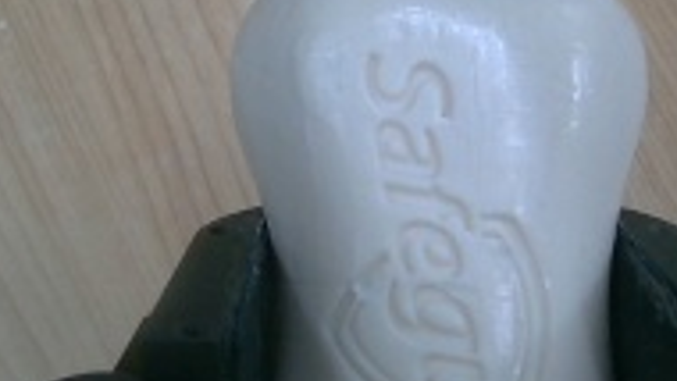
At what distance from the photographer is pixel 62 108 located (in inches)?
6.82

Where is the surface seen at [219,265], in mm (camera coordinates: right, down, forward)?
(-13, 8, 83)

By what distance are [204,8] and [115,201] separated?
0.158 ft

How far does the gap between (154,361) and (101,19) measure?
128mm

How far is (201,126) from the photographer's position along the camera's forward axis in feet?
0.564

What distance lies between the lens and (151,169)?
16.9cm

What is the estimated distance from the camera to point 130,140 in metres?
0.171

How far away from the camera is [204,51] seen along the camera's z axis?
177mm

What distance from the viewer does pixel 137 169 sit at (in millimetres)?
170

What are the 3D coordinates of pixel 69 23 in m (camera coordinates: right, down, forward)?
(-0.060, -0.037, 0.179)

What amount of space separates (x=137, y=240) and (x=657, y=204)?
113 mm

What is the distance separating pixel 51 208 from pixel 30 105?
0.079 feet

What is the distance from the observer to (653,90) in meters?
0.174

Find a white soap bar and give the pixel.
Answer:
[440, 286]

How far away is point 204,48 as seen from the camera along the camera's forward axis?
6.97 inches
